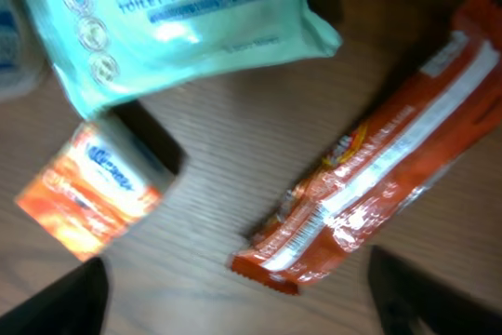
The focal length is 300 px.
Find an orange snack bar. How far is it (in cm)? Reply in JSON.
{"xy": [454, 100], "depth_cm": 12.6}
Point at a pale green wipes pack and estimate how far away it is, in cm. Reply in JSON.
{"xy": [130, 46], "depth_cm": 12.6}
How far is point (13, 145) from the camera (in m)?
0.184
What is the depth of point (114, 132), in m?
0.151
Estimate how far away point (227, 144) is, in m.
0.169
